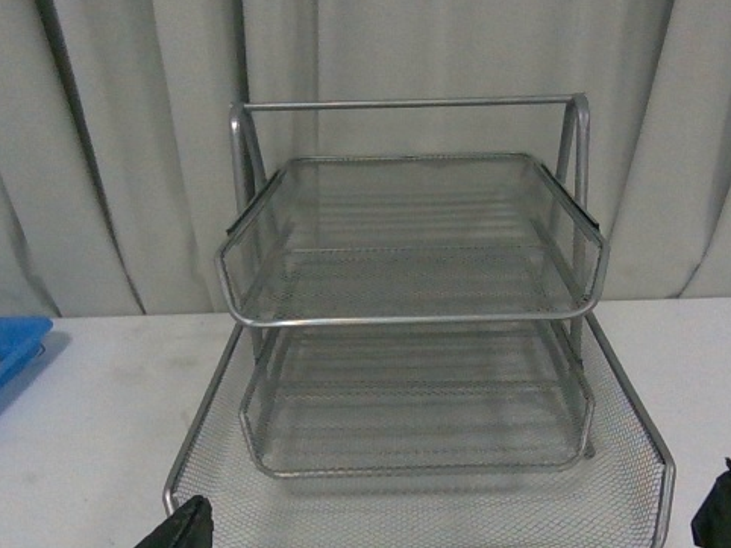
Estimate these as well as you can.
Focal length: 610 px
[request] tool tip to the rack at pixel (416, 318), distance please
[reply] 28 cm
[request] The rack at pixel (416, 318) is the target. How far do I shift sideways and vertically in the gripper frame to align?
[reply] right by 1 cm and down by 9 cm
